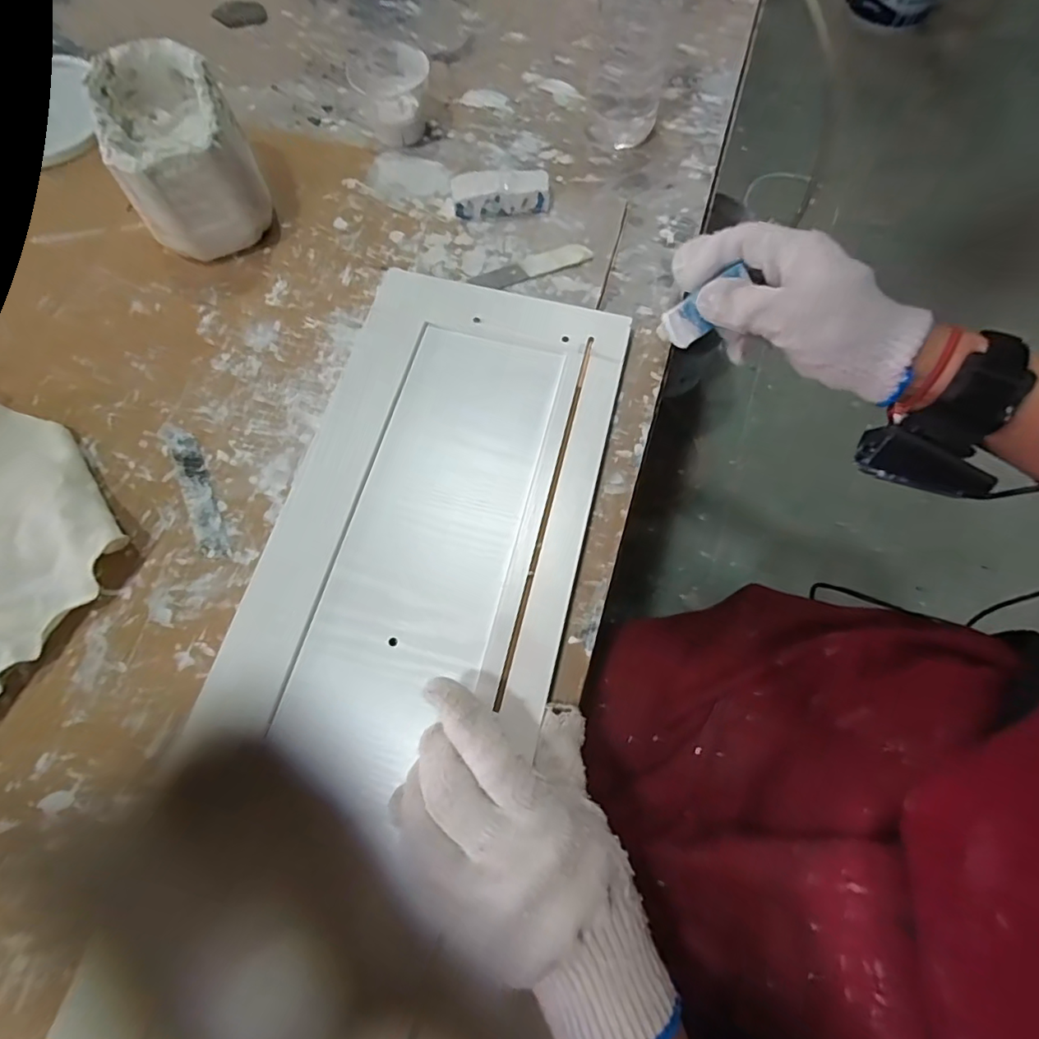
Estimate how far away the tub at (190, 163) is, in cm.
37.9
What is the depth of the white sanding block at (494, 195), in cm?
41.1
